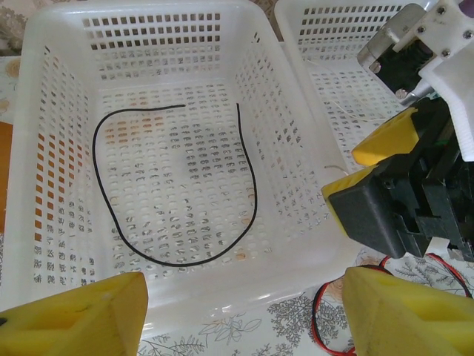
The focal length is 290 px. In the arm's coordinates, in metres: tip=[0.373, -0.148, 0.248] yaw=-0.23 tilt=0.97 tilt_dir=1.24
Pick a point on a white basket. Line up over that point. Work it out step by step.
White basket: pixel (98, 58)
Where the gripper would land: (219, 314)
Error right in the image ≈ -0.159 m
Error up in the image ≈ 0.299 m
Image right, in the arm's axes = (cos(yaw), sin(yaw)) = (cos(-0.23), sin(-0.23)) = (0.974, -0.228)
Image up, in the arm's axes = (-sin(yaw), cos(yaw)) = (0.228, 0.974)
Move = error right · image right + error up · image up = -0.159 · (0.974, -0.228) + 0.299 · (0.228, 0.974) = (-0.087, 0.327) m
Target = tip + move = (0.373, -0.148) + (-0.087, 0.327) = (0.286, 0.179) m
Length of the move = √((-0.087)² + 0.327²) = 0.338 m
Lined up before moving (within 0.02 m)? 0.338 ≥ 0.02, so no
